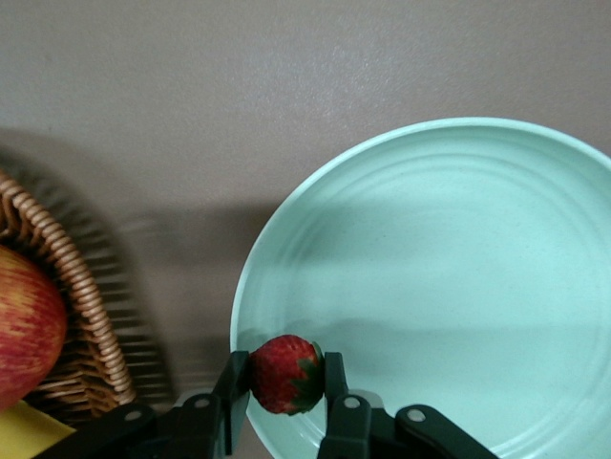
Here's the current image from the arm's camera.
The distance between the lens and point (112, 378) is 16 cm.
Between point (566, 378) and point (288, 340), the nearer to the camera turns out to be point (288, 340).
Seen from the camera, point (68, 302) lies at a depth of 17 cm.
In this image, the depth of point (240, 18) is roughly 16 cm.
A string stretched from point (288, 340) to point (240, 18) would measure 14 cm.
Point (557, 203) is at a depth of 17 cm.
